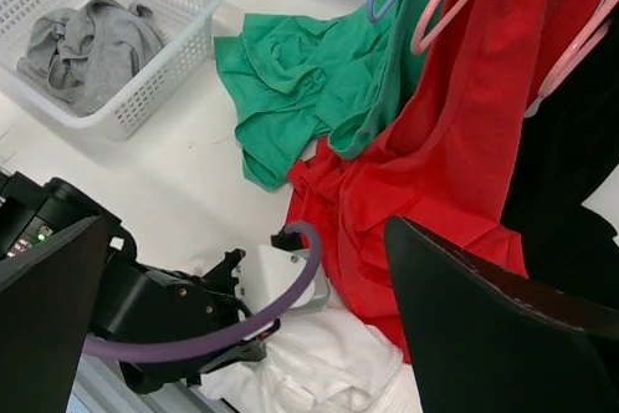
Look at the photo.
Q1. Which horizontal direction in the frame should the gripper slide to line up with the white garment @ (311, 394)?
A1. right

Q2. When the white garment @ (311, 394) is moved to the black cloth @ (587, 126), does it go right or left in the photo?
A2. right

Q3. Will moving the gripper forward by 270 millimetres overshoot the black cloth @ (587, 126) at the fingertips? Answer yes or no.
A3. yes

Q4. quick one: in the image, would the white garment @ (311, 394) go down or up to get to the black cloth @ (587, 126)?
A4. up

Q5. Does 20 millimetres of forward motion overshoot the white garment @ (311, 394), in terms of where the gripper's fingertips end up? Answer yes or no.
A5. no

